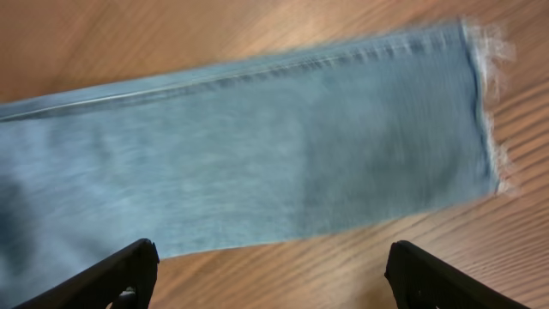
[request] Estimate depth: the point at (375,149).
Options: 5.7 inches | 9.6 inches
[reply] 9.6 inches
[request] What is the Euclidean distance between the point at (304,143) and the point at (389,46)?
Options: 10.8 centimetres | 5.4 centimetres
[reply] 10.8 centimetres
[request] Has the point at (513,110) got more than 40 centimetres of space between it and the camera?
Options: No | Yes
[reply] No
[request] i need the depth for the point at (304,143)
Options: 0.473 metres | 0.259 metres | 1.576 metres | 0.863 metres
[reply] 0.259 metres
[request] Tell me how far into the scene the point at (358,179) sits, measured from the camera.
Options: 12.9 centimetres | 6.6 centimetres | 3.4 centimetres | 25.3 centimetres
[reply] 25.3 centimetres
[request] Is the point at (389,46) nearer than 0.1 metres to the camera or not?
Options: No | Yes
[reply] No
